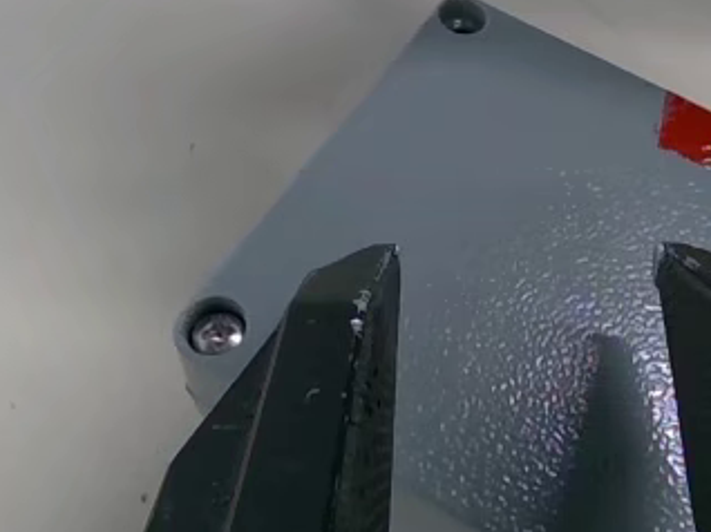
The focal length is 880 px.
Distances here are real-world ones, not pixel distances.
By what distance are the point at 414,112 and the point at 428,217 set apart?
0.021 metres

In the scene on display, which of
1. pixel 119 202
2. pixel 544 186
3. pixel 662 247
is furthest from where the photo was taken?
pixel 119 202

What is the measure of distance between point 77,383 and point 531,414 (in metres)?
0.079

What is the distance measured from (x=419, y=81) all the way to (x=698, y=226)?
49 millimetres

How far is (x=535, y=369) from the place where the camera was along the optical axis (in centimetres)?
10.8

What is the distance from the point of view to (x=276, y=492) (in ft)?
0.204

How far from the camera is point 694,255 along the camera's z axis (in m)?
0.089

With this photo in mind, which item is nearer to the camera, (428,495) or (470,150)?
(428,495)

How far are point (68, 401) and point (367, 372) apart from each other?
0.294 ft

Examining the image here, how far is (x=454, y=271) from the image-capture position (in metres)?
0.118

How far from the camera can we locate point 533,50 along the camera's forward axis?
14.7 cm

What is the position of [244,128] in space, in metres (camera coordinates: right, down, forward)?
(-0.021, -0.027, 0.171)

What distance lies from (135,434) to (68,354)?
1.9 centimetres

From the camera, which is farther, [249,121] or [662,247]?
[249,121]

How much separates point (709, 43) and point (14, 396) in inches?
6.11

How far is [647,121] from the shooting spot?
5.33 inches

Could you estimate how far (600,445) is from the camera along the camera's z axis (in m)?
0.104

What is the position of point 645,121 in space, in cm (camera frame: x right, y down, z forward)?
(4.6, -2.3, 13.5)

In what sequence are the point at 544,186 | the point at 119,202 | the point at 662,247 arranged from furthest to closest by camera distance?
the point at 119,202 > the point at 544,186 > the point at 662,247

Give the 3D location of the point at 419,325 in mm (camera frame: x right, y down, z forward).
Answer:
(8, 7, 113)

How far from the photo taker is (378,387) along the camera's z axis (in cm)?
7.8

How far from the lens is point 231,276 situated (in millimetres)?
115

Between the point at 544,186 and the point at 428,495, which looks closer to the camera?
the point at 428,495
